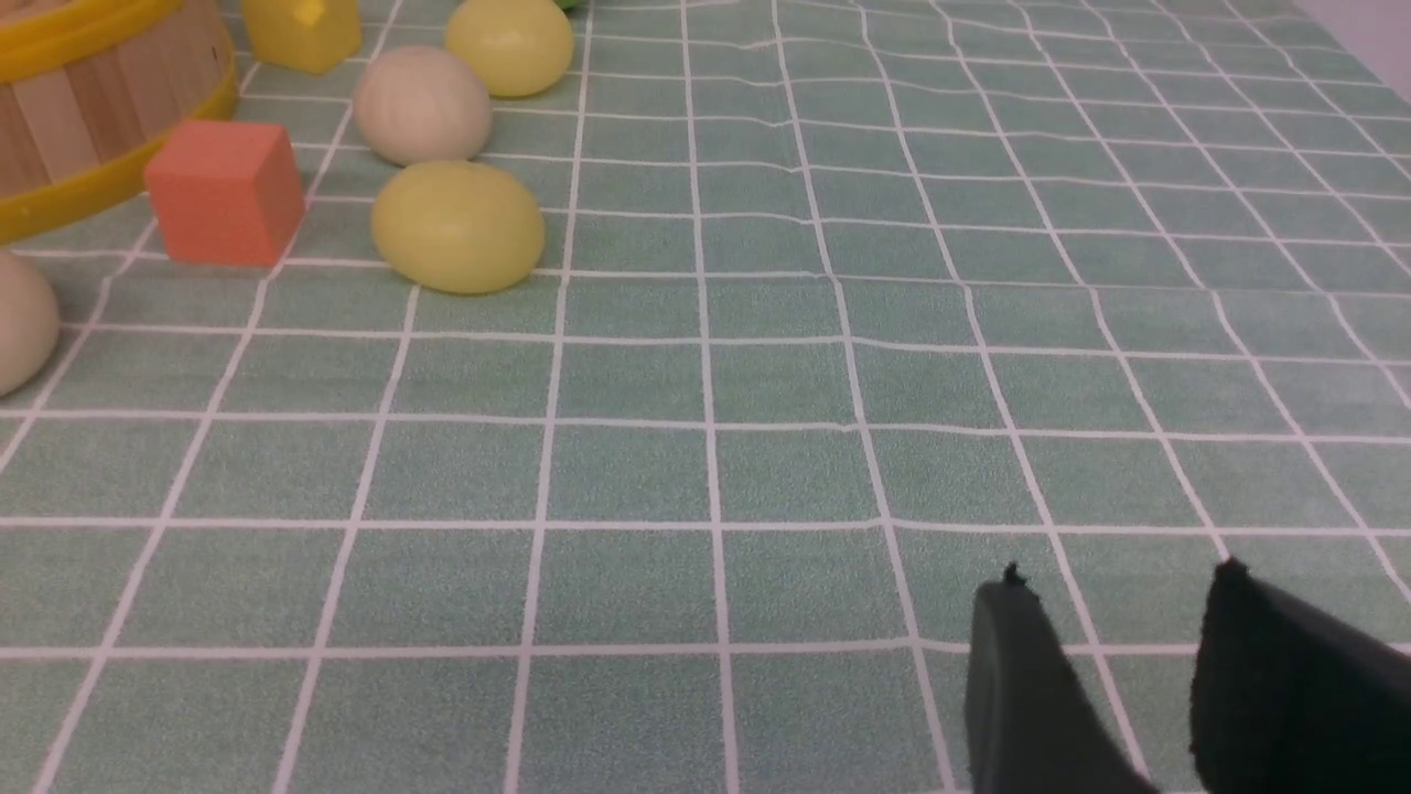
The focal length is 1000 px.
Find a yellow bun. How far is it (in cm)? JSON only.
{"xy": [458, 218], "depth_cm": 32.4}
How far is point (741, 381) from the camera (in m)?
0.321
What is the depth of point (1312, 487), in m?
0.304
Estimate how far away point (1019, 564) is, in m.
0.274
